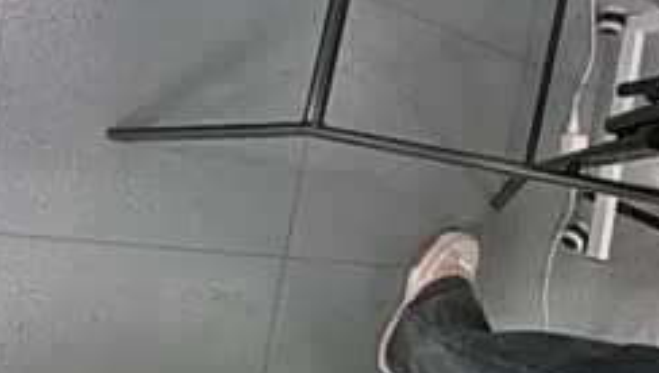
The real-world distance between the surface at (209, 17) and the surface at (36, 28) is approximately 20.1 cm.
The real-world distance between the surface at (130, 217) and the surface at (9, 250) is approximately 13.4 cm.
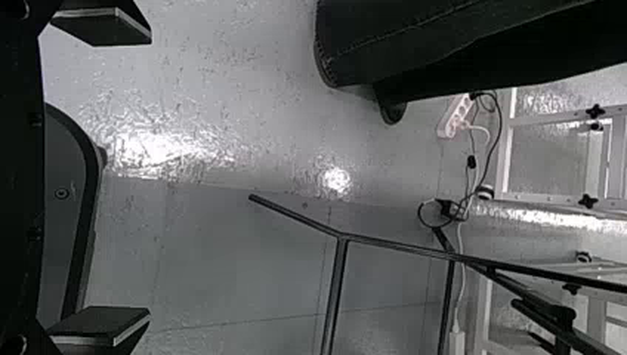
The real-world distance between the surface at (111, 207) and the surface at (459, 215) is approximately 102.6 cm.
The real-world distance between the surface at (327, 80) and the surface at (73, 83) is approximately 53.8 cm.
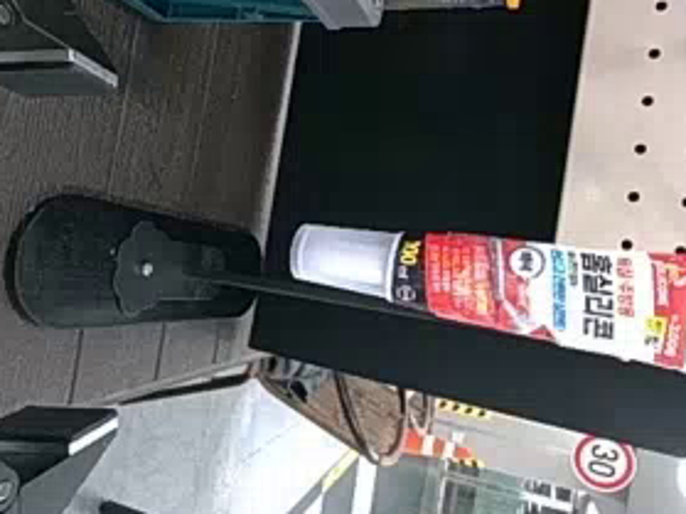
The real-world distance between the surface at (571, 441) and the surface at (188, 45) is approximately 441.2 cm.
The real-world distance between the surface at (507, 473) and the surface at (325, 461) is approximately 197.3 cm.
